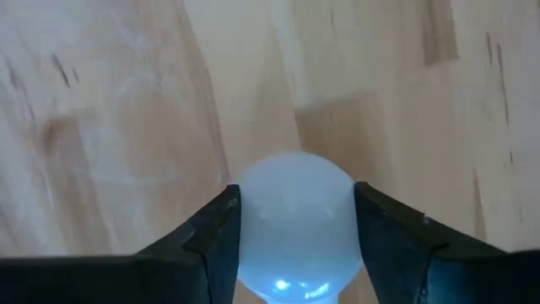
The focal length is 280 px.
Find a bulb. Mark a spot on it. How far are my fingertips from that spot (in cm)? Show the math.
Where the fingertips would meet: at (297, 200), depth ≈ 10.9 cm
Bulb: at (300, 257), depth ≈ 9.0 cm
Ahead = object depth − fingertip depth = 9.0 − 10.9 = -1.9 cm
Right of the fingertips ≈ -0.1 cm
Down from the fingertips ≈ 1.5 cm
Distance = √(ahead² + right² + down²) = √((-1.9)² + (-0.1)² + 1.5²) = 2.4 cm
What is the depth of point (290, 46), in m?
0.133
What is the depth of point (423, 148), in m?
0.143
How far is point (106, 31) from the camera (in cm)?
12.7
